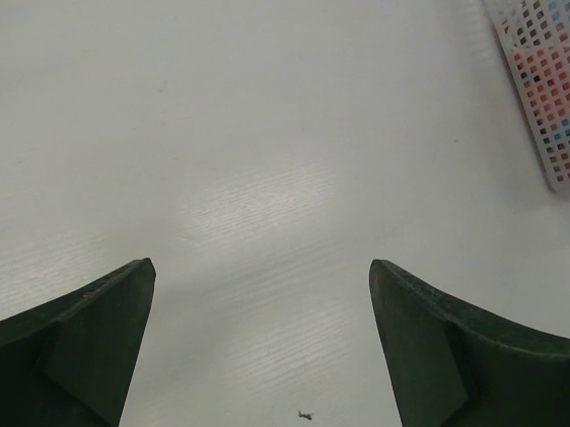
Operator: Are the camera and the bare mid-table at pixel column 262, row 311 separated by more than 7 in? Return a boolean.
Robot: True
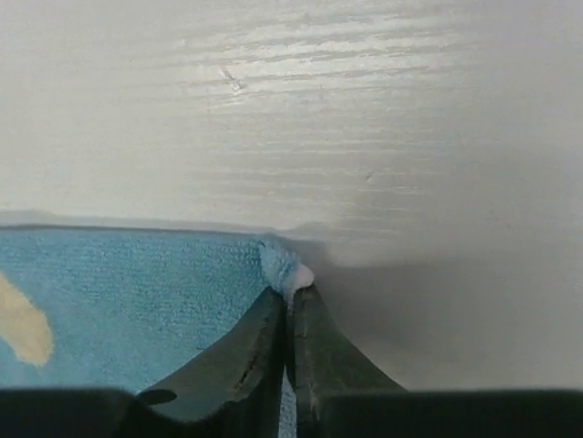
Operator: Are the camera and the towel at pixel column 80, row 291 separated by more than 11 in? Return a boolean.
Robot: False
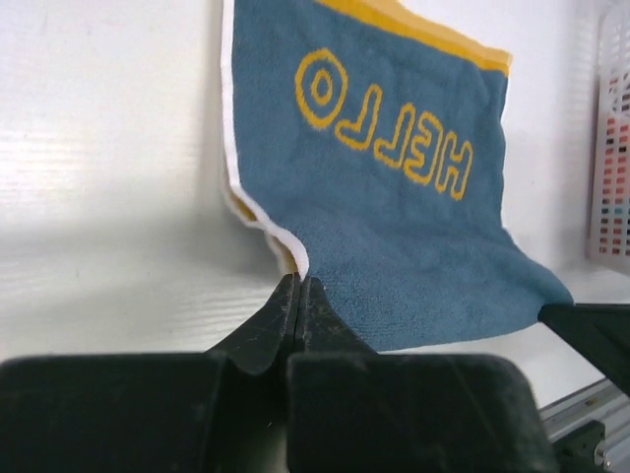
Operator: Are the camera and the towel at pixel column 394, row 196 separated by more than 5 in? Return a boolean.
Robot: True
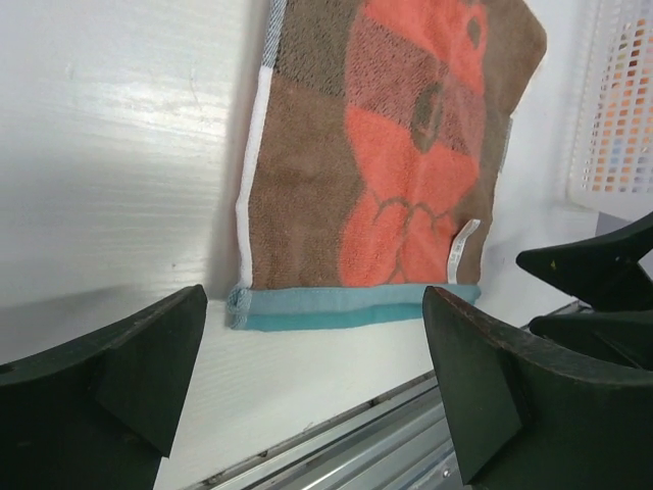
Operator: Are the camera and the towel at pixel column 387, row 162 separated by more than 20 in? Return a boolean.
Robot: False
